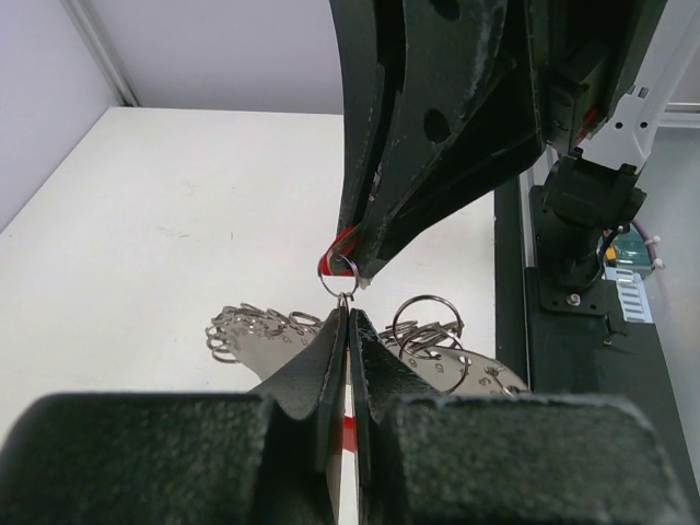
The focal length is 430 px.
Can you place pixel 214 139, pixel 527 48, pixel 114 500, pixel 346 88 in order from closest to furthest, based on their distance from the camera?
pixel 114 500
pixel 527 48
pixel 346 88
pixel 214 139

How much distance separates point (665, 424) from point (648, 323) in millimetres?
110

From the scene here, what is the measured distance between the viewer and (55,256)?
0.586 meters

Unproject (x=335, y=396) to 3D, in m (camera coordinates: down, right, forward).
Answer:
(0.023, -0.003, 0.078)

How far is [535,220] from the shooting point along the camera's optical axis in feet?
1.733

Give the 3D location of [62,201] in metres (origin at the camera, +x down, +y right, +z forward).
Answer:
(-0.104, -0.447, 0.656)

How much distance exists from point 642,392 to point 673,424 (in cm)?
3.5

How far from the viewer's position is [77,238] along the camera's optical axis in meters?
0.604

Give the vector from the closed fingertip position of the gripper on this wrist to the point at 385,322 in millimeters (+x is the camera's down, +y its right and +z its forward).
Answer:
(42, 39, 334)

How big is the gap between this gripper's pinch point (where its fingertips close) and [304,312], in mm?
355

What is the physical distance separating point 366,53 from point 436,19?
0.092ft

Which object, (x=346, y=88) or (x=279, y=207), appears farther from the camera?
(x=279, y=207)

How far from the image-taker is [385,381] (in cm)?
8.5

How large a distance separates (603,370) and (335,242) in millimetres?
393

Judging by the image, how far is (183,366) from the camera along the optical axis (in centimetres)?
47.0

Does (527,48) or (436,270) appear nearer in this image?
(527,48)

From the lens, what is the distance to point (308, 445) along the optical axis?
4.7cm

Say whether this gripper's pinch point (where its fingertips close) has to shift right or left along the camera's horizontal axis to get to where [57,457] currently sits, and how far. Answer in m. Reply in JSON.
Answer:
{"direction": "left", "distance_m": 0.020}

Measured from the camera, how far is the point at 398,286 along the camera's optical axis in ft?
1.673

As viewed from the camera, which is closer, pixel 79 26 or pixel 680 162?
pixel 680 162

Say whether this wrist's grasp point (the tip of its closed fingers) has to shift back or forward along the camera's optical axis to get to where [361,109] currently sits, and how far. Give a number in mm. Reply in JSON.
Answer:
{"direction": "back", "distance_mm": 28}

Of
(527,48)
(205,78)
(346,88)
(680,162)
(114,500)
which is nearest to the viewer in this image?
(114,500)

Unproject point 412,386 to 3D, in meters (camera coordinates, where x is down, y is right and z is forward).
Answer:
(0.022, 0.011, 0.082)

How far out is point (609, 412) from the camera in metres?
0.033

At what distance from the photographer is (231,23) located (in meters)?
0.698

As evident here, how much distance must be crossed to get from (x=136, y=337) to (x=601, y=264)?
1.776 feet

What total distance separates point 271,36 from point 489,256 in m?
0.507
